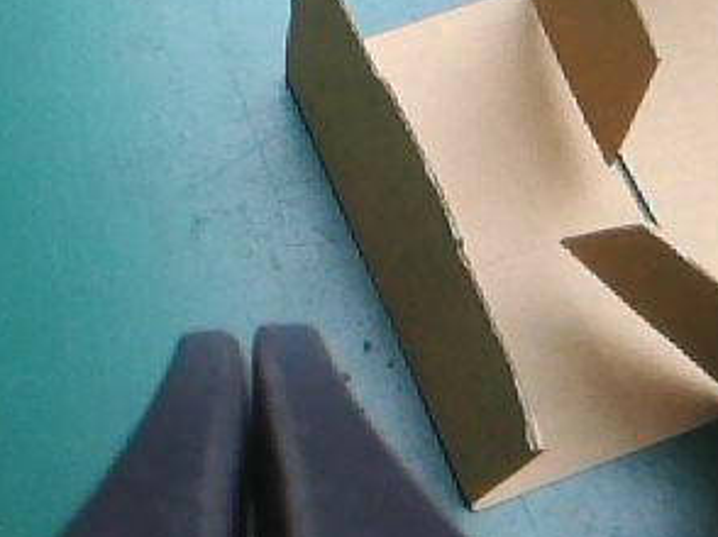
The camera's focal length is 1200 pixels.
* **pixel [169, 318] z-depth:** 44.8cm.
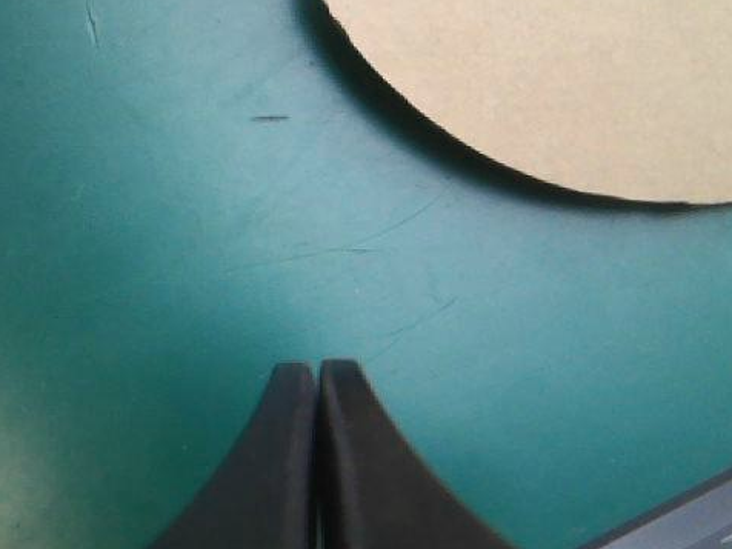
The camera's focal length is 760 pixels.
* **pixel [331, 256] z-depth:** 18.6cm.
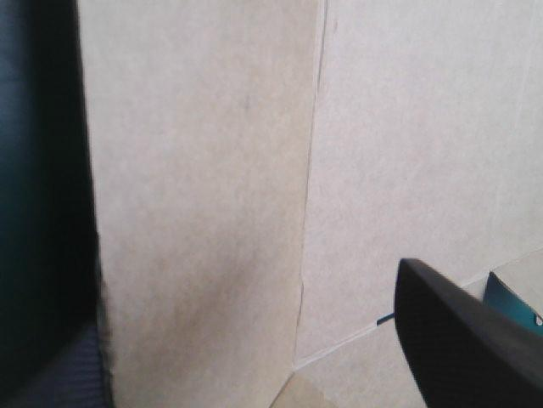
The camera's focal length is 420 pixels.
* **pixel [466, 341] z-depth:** 8.2cm.
